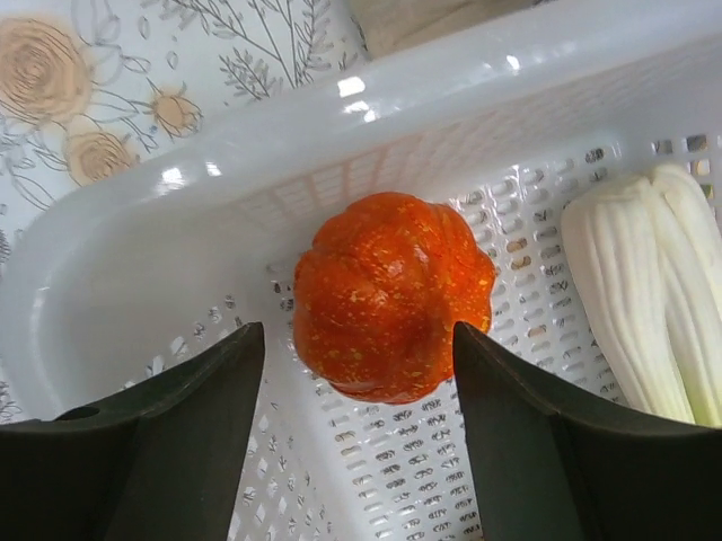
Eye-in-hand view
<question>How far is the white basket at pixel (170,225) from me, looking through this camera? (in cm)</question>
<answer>10.7</answer>
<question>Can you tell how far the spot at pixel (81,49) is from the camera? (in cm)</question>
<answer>17.7</answer>
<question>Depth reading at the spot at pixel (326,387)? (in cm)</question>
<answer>21.9</answer>
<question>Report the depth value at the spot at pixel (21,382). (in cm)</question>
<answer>10.0</answer>
